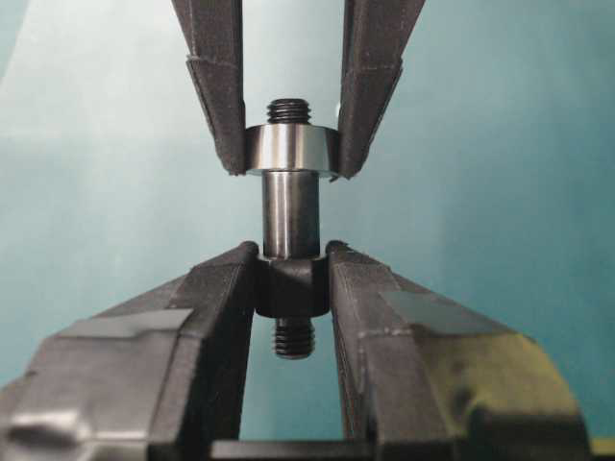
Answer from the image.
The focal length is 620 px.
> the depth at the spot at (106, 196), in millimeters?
283 mm.
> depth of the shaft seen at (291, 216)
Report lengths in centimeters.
15.4 cm.
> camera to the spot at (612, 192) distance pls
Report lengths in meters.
0.268 m.
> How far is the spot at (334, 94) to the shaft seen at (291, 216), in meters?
0.166 m.
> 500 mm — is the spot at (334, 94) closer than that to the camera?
Yes.
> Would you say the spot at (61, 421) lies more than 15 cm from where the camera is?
No.
